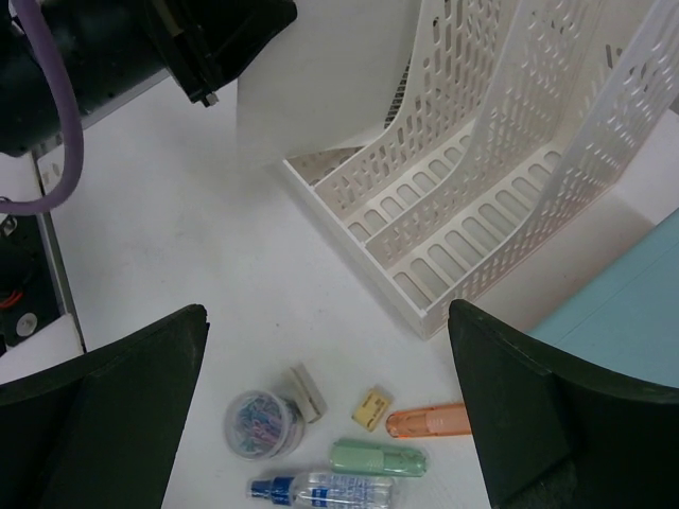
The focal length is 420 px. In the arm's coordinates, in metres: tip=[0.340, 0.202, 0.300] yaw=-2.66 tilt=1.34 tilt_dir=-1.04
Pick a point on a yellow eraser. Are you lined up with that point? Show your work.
Yellow eraser: pixel (376, 403)
Going straight down, the gripper lands at: (394, 405)
Gap right in the image ≈ -0.016 m
Gap up in the image ≈ 0.002 m
Image right, in the arm's axes = (cos(yaw), sin(yaw)) = (cos(-2.66), sin(-2.66)) = (-0.886, -0.463)
Image up, in the arm's axes = (-sin(yaw), cos(yaw)) = (0.463, -0.886)
Move = gap right × image right + gap up × image up = -0.016 × (-0.886, -0.463) + 0.002 × (0.463, -0.886) = (0.015, 0.006) m
Target = tip + move = (0.340, 0.202) + (0.015, 0.006) = (0.355, 0.208) m
Length of the move = √(0.015² + 0.006²) = 0.016 m
Lined up (within 0.02 m)? 0.016 < 0.02, so yes
